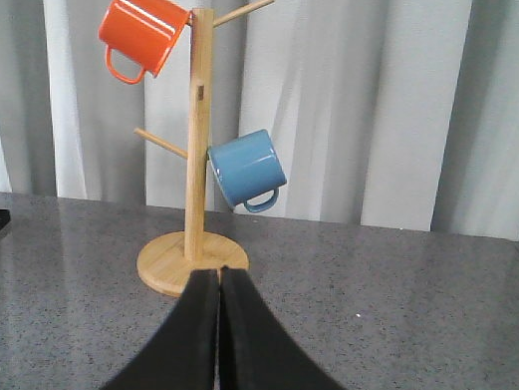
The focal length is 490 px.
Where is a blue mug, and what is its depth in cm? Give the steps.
Location: (245, 165)
Edge pixels: (219, 185), (279, 162)
Apparent size = sqrt((279 - 219)**2 + (185 - 162)**2) = 64 px
Actual size ~ 6.6 cm
Depth = focal length * actual size / apparent size = 490 * 6.6 / 64 = 50.5 cm
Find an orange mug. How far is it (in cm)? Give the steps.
Location: (141, 27)
Edge pixels: (105, 17), (169, 53)
Apparent size = sqrt((169 - 105)**2 + (53 - 17)**2) = 73 px
Actual size ~ 6.8 cm
Depth = focal length * actual size / apparent size = 490 * 6.8 / 73 = 45.6 cm
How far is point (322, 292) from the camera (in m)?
0.543
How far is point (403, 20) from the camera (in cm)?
58.0
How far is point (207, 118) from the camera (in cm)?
51.1
